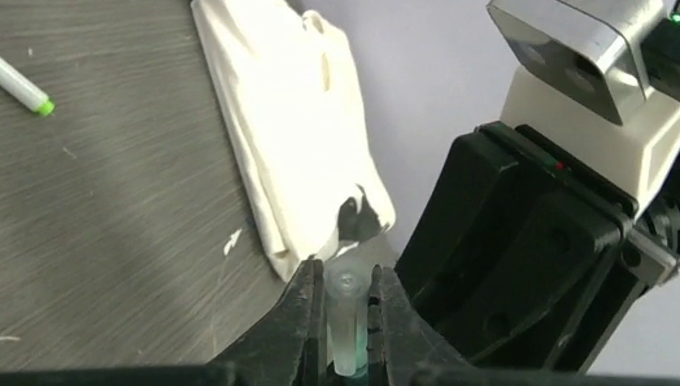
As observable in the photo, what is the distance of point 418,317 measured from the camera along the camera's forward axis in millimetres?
104

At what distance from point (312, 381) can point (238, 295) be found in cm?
28.9

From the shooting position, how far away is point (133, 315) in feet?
0.957

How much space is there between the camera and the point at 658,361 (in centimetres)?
62.8

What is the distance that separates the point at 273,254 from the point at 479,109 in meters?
0.318

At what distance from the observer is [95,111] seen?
0.306 m

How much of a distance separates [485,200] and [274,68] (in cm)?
29.8

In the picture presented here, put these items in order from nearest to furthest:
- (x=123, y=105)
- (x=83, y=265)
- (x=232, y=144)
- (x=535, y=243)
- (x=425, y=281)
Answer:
(x=535, y=243) < (x=425, y=281) < (x=83, y=265) < (x=123, y=105) < (x=232, y=144)

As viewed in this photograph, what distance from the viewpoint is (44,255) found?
256 mm

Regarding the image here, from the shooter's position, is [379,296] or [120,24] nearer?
[379,296]

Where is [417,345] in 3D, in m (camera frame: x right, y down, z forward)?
(0.013, 0.025, 0.091)

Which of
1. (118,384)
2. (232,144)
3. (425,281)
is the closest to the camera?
(118,384)

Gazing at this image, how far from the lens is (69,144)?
11.17 inches

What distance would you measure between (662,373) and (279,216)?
509 mm

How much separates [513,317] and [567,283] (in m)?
0.019

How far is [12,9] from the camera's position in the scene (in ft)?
0.901

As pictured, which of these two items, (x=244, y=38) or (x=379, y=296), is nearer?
(x=379, y=296)

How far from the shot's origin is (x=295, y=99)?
1.520 ft

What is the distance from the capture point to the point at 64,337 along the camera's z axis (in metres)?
0.253

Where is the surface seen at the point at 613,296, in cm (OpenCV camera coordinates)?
(8.7, 3.3, 17.5)

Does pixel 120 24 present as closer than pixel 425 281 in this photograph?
No

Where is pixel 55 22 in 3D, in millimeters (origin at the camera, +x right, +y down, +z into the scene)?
(-148, -88, 296)

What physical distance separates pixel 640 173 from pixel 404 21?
1.599 ft
